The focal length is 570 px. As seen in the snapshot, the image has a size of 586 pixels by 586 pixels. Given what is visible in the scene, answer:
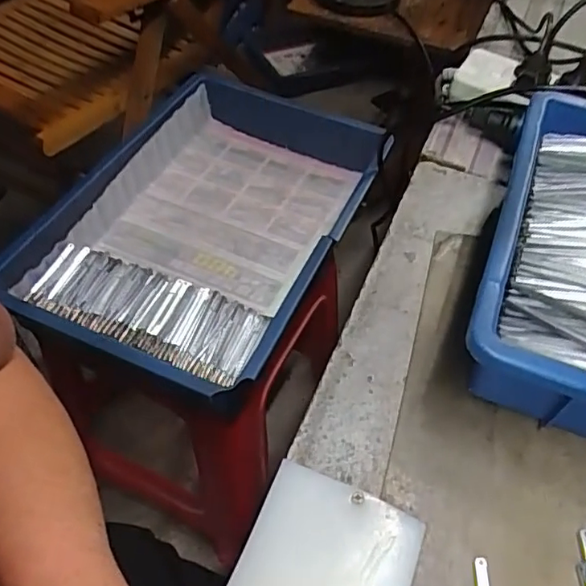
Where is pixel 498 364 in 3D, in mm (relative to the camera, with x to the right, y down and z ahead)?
(119, 41, 325)

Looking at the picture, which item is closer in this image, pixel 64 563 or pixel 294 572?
pixel 64 563

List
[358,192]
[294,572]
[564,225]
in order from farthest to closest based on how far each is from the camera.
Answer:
[358,192] > [564,225] > [294,572]

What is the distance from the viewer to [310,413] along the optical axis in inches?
14.68

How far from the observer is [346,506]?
1.085ft

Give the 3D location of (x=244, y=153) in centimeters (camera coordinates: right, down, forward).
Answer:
(-6.3, -18.3, 75.2)

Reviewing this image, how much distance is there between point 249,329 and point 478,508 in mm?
276

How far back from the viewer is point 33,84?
3.406 ft

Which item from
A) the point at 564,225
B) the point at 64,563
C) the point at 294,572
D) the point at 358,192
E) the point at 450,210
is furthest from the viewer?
the point at 358,192

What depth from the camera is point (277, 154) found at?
755 millimetres

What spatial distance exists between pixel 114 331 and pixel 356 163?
1.227ft

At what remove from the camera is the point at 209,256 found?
25.84 inches

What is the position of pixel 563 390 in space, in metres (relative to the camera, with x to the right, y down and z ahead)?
(0.152, 0.055, 0.315)

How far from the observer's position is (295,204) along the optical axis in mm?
708

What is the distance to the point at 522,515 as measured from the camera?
0.338m

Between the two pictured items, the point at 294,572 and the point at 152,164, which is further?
the point at 152,164

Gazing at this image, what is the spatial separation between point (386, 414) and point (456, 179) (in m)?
0.246

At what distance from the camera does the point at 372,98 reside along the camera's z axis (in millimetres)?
1445

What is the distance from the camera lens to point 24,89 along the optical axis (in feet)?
3.386

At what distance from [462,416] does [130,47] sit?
3.390ft

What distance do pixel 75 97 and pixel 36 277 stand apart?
21.97 inches

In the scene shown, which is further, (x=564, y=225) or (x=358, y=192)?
(x=358, y=192)

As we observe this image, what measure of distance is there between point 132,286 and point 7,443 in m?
0.318
